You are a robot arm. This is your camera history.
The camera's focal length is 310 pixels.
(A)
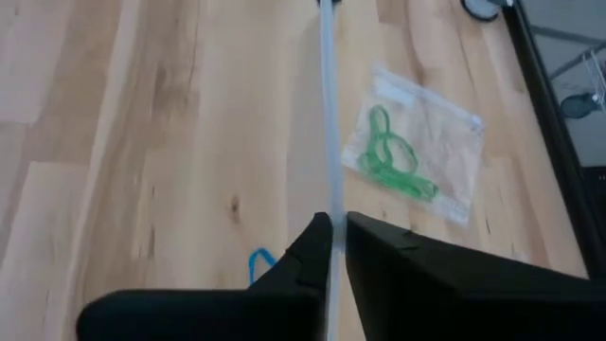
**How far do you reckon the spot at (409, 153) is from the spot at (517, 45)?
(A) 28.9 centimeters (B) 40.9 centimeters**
(A)

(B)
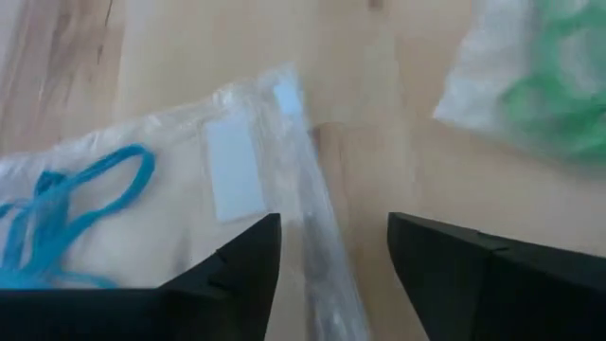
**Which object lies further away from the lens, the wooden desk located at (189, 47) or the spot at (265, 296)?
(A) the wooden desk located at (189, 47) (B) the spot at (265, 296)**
(A)

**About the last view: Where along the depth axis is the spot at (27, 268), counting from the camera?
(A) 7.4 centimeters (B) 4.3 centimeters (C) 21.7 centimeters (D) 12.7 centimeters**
(D)

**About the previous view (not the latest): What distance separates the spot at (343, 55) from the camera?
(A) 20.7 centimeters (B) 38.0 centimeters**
(B)

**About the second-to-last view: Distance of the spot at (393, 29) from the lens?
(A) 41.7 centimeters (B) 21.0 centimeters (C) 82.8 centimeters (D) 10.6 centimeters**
(A)

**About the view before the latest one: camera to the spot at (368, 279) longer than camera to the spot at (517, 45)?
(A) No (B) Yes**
(A)

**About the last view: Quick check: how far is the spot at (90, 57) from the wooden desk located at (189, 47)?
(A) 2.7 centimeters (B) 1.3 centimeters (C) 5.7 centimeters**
(C)

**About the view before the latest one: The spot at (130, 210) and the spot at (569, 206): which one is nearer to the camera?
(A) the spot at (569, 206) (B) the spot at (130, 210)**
(B)

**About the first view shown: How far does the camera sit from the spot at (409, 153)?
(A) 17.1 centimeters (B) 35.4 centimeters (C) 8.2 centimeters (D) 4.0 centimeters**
(B)

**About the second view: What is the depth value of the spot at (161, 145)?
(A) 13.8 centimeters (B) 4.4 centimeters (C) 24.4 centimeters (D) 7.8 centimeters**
(A)

